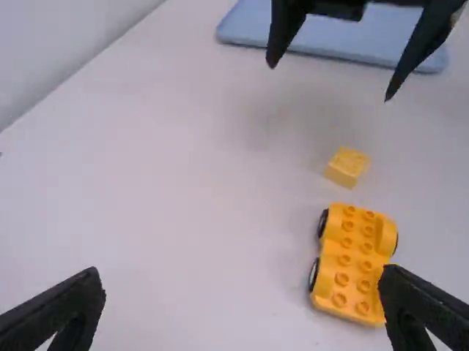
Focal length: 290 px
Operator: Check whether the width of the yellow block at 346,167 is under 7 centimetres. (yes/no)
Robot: yes
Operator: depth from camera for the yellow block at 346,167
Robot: approximately 11.4 inches
